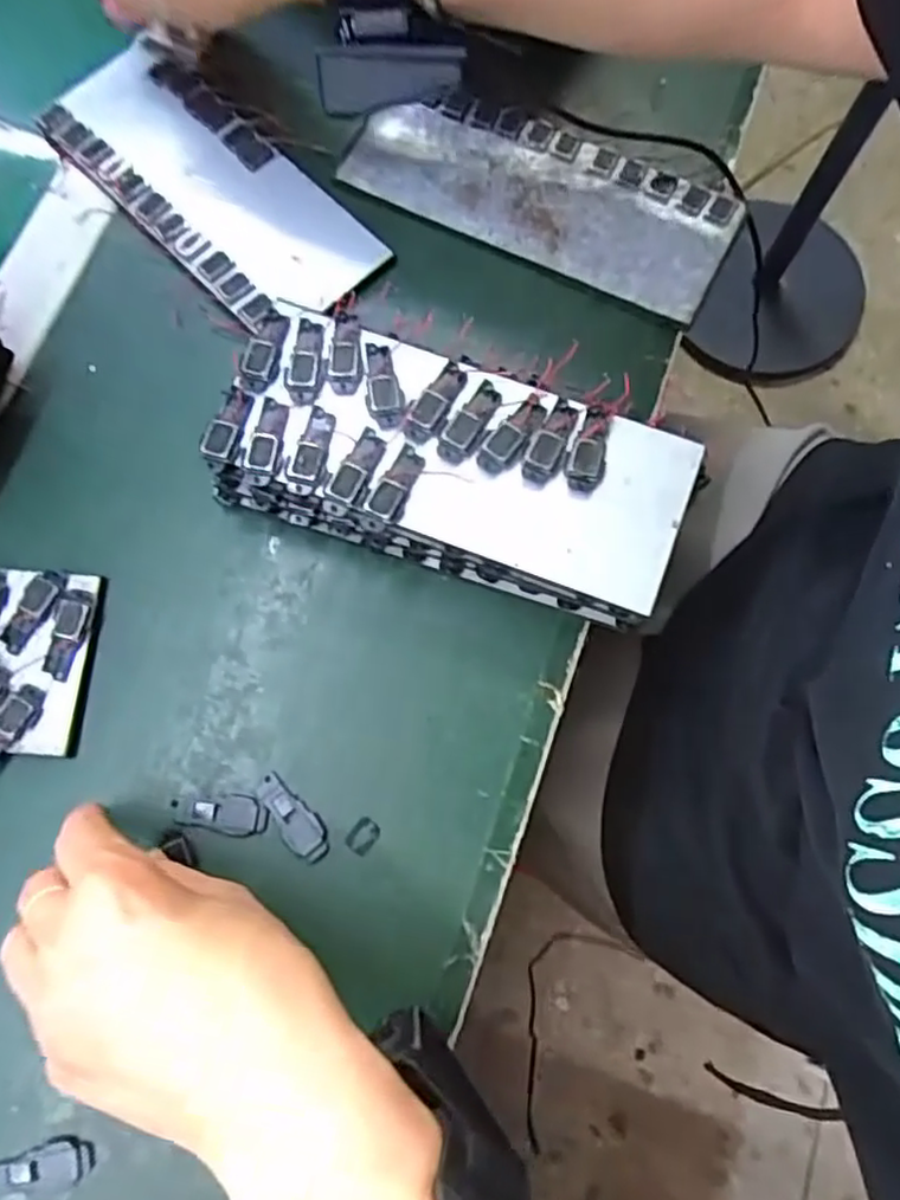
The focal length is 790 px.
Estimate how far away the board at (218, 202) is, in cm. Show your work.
Edge pixels: (87, 76), (335, 303)
Actual size: about 17.4 cm
Size in the image = sqrt((335 - 87)^2 + (303 - 76)^2) = 336 px
Depth = focal length * actual size / size in the image = 790 * 17.4 / 336 = 40.9 cm
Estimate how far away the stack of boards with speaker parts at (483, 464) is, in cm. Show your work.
Edge pixels: (228, 391), (678, 535)
Actual size: about 21.0 cm
Size in the image = sqrt((678 - 228)^2 + (535 - 391)^2) = 472 px
Depth = focal length * actual size / size in the image = 790 * 21.0 / 472 = 35.1 cm
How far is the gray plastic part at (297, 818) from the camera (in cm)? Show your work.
Edge pixels: (258, 787), (326, 854)
Actual size: about 4.0 cm
Size in the image = sqrt((326 - 258)^2 + (854 - 787)^2) = 95 px
Depth = focal length * actual size / size in the image = 790 * 4.0 / 95 = 33.3 cm
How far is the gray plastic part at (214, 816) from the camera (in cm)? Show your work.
Edge pixels: (173, 815), (268, 815)
Actual size: about 4.0 cm
Size in the image = 268 - 173 = 95 px
Depth = focal length * actual size / size in the image = 790 * 4.0 / 95 = 33.3 cm
